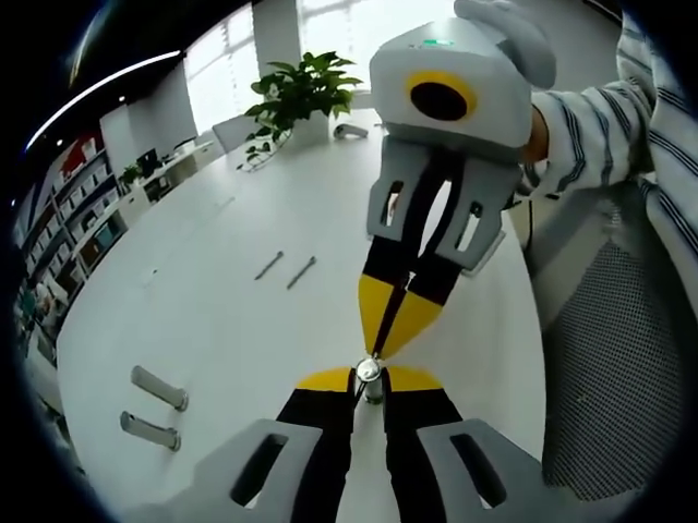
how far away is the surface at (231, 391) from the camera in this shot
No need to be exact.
about 16 cm
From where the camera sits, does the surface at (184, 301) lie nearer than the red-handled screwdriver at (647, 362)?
I can't find the red-handled screwdriver in this picture.
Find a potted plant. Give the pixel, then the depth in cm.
(300, 94), 58 cm
